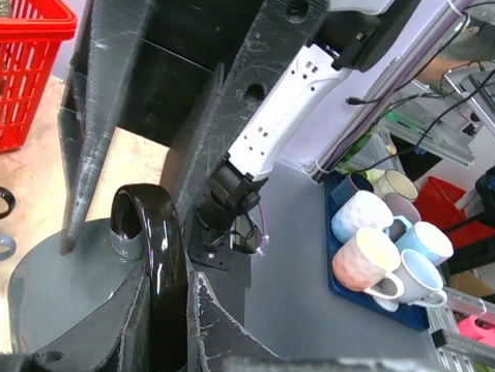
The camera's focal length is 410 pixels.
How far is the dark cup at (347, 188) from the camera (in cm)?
86.2
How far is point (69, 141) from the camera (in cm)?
18.2
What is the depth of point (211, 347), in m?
0.08
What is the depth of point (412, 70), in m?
0.74
